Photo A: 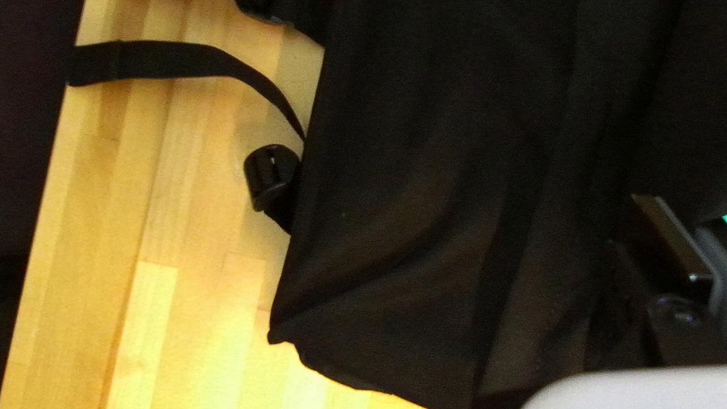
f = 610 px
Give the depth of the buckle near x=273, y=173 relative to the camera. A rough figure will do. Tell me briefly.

It's 341mm away.

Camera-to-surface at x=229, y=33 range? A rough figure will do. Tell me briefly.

Depth: 409mm.

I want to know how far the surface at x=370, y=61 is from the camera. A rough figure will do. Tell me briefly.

Somewhere near 318mm.

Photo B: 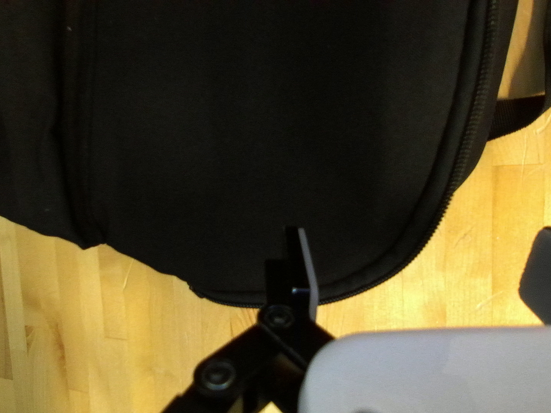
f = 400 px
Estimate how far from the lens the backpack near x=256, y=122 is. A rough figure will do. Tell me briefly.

199mm.

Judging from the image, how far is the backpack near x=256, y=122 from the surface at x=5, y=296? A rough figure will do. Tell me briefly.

397mm or so.

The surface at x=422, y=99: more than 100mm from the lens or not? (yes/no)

Yes.

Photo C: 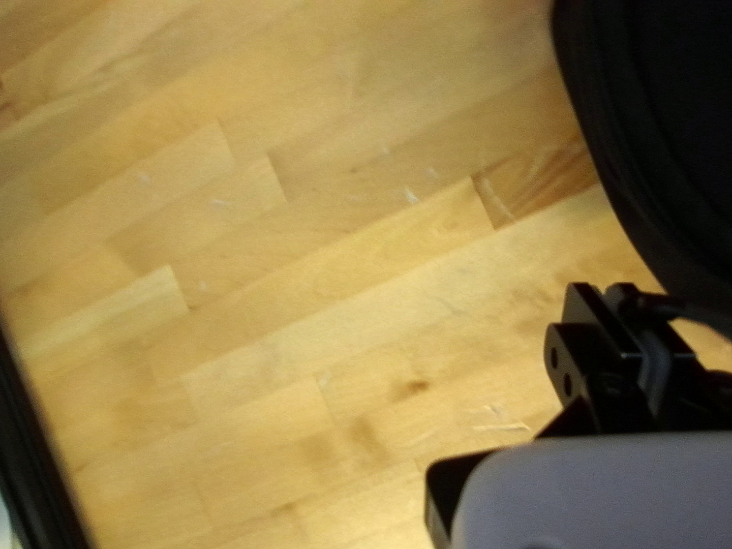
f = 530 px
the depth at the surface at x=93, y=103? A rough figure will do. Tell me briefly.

It's 295mm away.

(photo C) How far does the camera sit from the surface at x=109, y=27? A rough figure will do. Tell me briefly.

The camera is 290mm from the surface at x=109, y=27.

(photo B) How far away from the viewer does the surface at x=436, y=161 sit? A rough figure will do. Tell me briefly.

The depth is 170mm.

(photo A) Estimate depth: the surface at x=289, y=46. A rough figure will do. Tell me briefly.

Maybe 401mm.

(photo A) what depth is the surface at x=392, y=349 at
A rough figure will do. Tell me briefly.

It's about 315mm away.

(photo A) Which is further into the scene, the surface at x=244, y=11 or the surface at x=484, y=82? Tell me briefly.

The more distant is the surface at x=244, y=11.

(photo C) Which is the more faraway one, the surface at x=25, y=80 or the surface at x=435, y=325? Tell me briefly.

I'd go with the surface at x=25, y=80.

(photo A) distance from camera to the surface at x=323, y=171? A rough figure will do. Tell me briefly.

The depth is 318mm.

